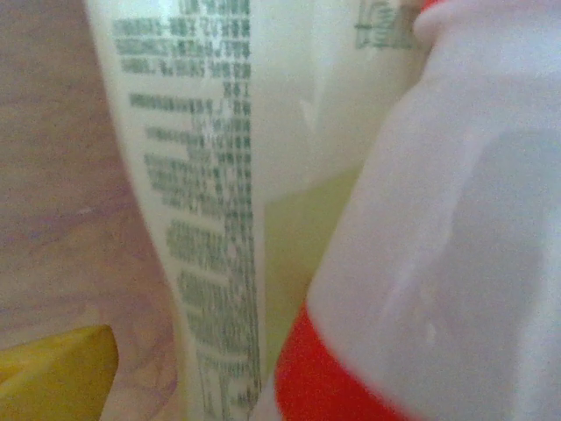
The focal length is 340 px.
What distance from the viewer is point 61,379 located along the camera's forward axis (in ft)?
0.239

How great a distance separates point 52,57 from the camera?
20.3cm

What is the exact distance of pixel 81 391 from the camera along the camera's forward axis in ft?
0.262

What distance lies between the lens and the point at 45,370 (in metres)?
0.068

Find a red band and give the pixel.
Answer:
(323, 379)

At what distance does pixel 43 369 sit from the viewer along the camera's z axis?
6.8 centimetres

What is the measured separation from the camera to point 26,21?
0.199 meters

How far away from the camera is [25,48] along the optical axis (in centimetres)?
19.8

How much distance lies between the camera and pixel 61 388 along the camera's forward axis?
2.87 inches
